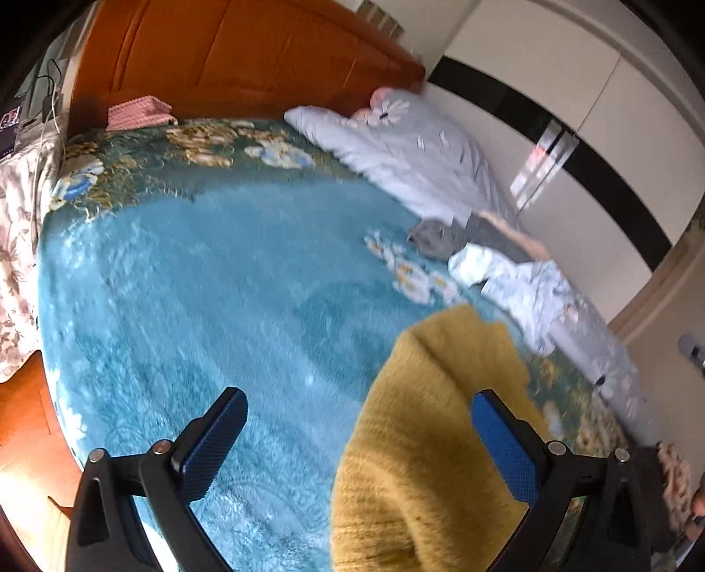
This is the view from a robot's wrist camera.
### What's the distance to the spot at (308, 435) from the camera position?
205 mm

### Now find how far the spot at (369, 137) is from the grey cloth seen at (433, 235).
541 mm

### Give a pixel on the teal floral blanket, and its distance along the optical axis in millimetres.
(186, 281), 247 mm

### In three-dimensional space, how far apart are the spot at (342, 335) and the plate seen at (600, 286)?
No plate in view, so I can't say.

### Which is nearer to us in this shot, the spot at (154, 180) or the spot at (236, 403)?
the spot at (236, 403)

